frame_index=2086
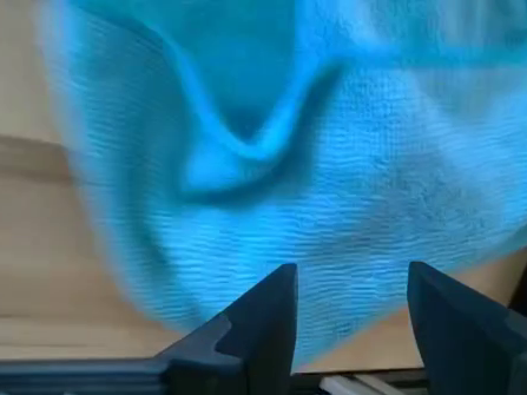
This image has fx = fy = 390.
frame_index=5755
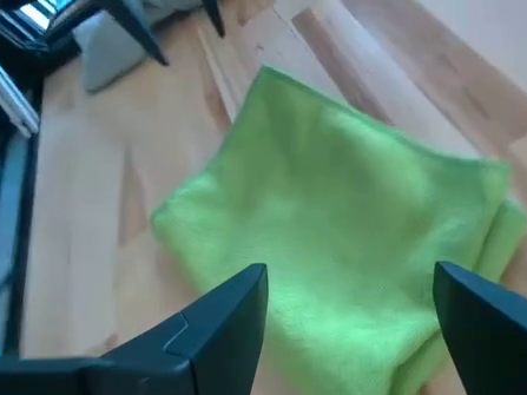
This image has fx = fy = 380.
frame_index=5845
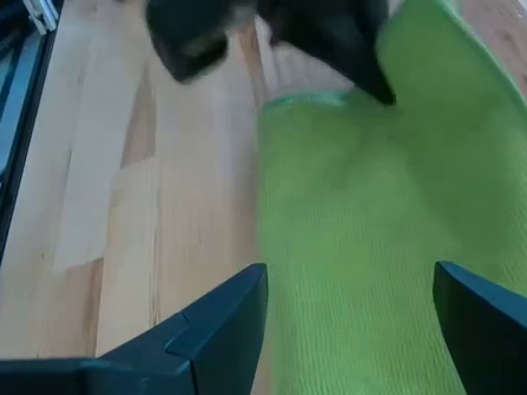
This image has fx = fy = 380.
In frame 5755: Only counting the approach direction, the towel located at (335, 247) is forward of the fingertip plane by 11 cm.
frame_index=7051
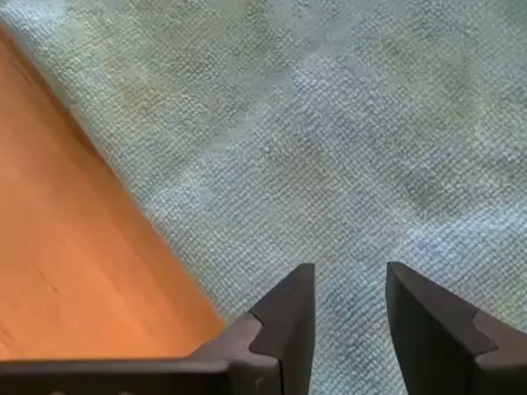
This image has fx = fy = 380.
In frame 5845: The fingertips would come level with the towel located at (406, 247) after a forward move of 8 cm.
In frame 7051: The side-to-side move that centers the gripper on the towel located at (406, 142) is 2 cm to the right.
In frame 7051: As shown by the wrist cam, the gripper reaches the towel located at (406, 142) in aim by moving up.
